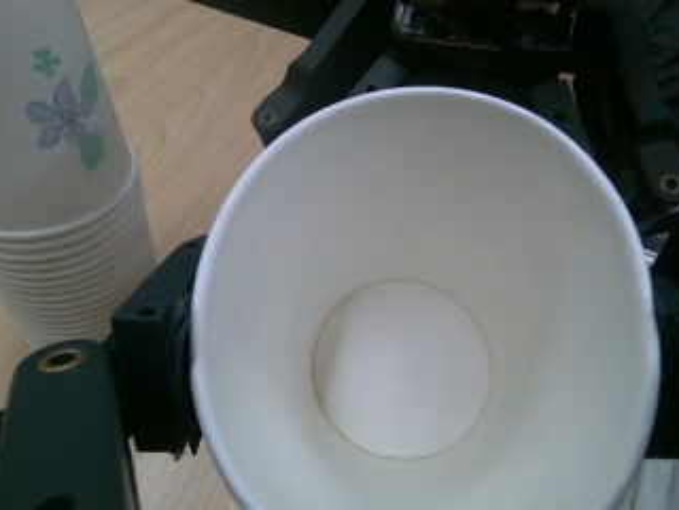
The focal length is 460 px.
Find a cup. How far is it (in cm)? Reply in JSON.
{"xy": [425, 309], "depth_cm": 11.7}
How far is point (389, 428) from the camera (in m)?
0.10
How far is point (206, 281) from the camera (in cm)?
7.3
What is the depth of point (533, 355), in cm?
9.0
